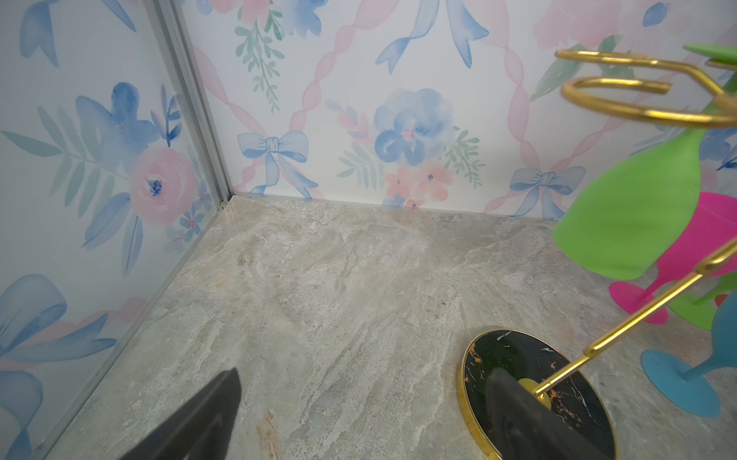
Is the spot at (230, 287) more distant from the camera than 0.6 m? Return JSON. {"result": false}
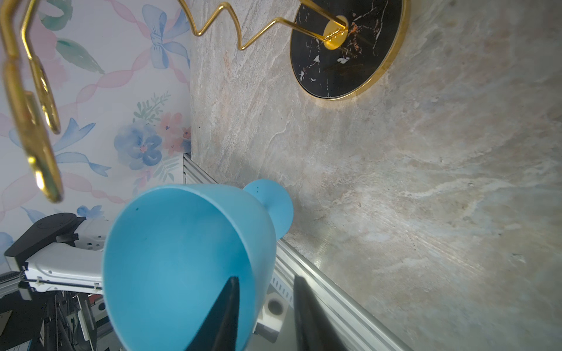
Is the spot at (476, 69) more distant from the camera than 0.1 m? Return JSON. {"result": true}
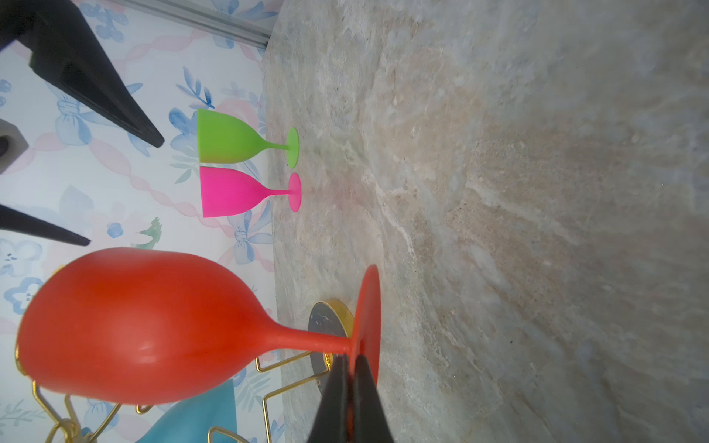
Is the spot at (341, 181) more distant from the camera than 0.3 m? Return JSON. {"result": true}
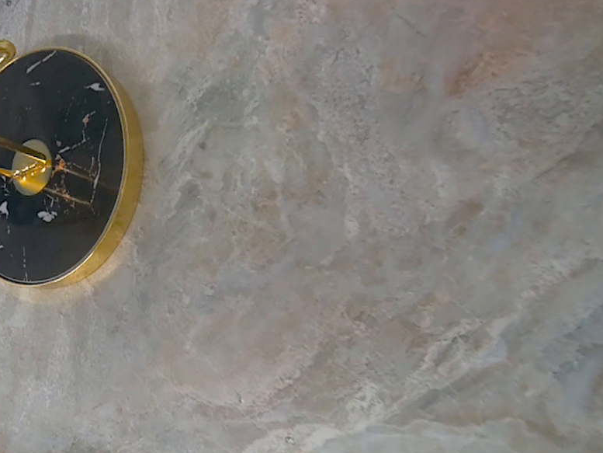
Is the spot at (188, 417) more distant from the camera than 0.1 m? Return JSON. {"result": true}
